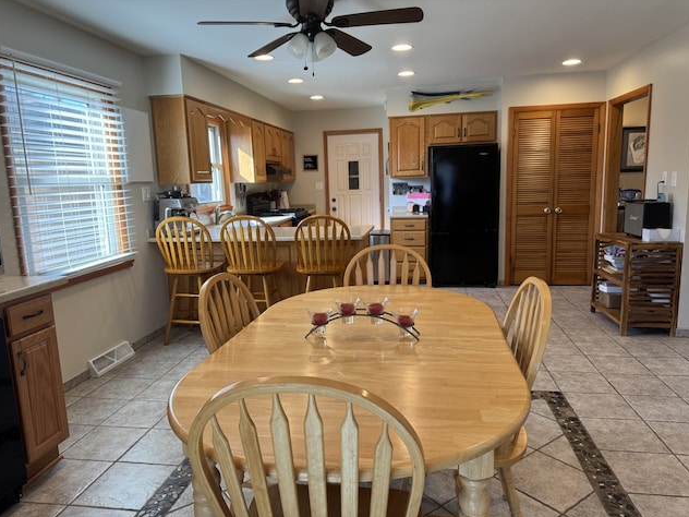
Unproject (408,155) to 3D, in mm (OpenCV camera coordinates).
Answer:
(762, -1232, 5594)

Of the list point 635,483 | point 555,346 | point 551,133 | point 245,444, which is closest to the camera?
point 245,444

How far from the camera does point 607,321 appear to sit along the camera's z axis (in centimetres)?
401

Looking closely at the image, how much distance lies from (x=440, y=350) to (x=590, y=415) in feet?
4.71

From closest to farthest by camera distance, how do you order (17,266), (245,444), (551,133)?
1. (245,444)
2. (17,266)
3. (551,133)

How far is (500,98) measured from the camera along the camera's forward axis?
522 cm

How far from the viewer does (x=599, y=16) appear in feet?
10.4

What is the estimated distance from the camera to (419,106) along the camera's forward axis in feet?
17.9

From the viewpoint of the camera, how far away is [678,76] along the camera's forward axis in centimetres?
349

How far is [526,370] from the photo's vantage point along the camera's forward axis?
1584 millimetres

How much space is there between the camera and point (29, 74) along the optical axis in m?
2.64

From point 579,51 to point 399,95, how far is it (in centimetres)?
201

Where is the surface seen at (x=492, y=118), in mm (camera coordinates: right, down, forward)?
(1693, -1606, 5363)

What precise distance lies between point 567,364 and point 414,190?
332cm

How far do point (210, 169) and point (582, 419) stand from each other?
346cm

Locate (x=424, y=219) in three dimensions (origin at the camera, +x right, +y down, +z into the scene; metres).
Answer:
(0.91, -0.44, 5.32)

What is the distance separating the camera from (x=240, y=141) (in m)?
5.20

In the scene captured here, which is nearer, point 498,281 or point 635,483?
point 635,483

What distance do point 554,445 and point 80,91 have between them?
3468 millimetres

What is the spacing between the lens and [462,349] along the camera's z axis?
1529 millimetres

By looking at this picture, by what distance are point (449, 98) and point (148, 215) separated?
11.6 ft

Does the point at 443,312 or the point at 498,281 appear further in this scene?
the point at 498,281

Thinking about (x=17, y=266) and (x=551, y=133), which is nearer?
(x=17, y=266)
